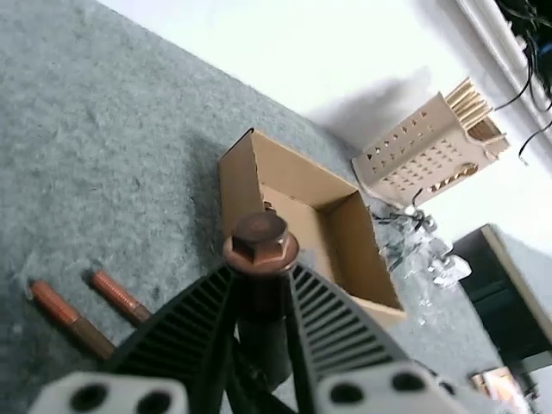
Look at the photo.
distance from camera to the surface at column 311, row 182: 40 centimetres
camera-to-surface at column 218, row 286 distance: 12 centimetres
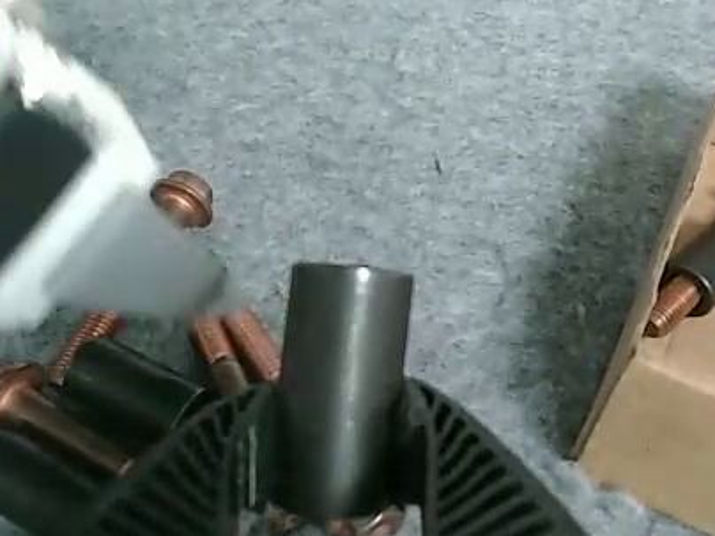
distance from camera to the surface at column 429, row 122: 28 centimetres
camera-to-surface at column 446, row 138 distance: 27 centimetres
